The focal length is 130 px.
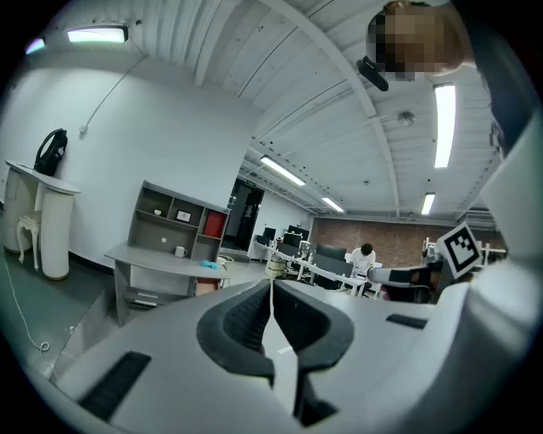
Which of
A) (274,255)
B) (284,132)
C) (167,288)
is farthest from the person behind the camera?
(274,255)

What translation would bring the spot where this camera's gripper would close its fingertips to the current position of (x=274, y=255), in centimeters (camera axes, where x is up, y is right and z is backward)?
(-109.7, 7.6, -355.2)

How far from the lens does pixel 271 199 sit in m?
5.023

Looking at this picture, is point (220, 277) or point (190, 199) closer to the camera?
point (220, 277)

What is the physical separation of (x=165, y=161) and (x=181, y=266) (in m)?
1.056

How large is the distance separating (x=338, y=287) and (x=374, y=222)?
3376mm

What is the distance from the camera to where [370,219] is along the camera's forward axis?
419.0 centimetres

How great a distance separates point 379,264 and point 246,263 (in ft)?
15.401

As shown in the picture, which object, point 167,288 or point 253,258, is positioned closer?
point 167,288

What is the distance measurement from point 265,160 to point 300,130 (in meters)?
0.836

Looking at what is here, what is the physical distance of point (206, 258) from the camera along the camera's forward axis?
52.69 inches

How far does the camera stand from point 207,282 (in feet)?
3.301

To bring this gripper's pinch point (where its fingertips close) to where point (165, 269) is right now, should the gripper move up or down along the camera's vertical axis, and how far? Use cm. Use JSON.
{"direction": "down", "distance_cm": 34.2}

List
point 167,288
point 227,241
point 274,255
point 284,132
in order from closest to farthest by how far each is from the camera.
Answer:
point 167,288, point 284,132, point 274,255, point 227,241

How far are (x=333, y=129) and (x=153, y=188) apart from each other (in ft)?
8.150

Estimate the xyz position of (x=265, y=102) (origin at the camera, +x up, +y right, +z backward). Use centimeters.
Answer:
(170.3, -9.6, -152.1)

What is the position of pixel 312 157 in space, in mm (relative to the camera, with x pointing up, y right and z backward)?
(1279, 882, -2534)

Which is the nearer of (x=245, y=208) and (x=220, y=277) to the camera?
(x=220, y=277)

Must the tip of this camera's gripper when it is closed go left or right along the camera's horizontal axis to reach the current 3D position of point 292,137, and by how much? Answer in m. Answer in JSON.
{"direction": "right", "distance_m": 0.375}

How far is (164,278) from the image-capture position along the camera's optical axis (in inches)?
40.05

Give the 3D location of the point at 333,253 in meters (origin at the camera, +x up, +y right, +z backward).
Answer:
(-0.708, 1.204, -2.284)

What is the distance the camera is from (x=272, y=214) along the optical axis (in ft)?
16.639

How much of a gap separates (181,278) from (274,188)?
4.115 meters

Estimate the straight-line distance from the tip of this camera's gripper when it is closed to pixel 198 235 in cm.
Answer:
131.0

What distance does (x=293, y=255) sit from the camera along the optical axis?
295.4 centimetres

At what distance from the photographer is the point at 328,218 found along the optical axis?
568.2 cm

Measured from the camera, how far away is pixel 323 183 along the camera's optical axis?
3505 millimetres
